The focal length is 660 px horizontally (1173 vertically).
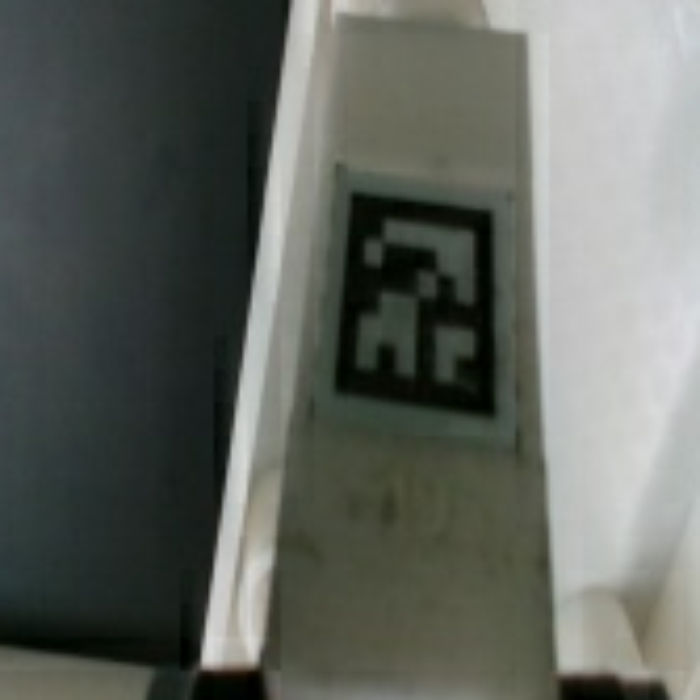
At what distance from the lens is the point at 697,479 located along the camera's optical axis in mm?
230

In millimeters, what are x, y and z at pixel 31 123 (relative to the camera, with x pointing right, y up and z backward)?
(-94, 37, -197)

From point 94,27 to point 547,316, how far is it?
14.5cm

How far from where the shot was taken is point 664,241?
0.204m

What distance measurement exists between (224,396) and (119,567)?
59 mm

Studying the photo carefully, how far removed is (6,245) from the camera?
20.8cm

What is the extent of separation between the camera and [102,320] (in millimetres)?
215

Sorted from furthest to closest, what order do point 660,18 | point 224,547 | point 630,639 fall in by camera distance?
1. point 630,639
2. point 224,547
3. point 660,18

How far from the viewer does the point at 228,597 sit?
0.697 ft

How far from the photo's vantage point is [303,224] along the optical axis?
0.664 feet

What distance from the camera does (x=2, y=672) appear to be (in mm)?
247

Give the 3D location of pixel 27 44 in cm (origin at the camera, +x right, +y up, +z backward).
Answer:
(-9.2, 4.9, -19.0)

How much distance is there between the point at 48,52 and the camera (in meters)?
0.191

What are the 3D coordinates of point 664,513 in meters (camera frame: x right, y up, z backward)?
(0.111, -0.032, -0.233)

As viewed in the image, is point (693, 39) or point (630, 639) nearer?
point (693, 39)

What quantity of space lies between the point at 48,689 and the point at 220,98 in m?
0.144

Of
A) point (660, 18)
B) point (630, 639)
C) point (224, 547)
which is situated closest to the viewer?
point (660, 18)

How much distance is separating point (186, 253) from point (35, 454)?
0.234ft

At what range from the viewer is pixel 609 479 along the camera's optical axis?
9.04 inches

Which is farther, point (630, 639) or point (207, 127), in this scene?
point (630, 639)

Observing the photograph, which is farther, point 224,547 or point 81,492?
point 81,492

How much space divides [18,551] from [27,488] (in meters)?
0.017

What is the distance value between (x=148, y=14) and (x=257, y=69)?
0.031 metres
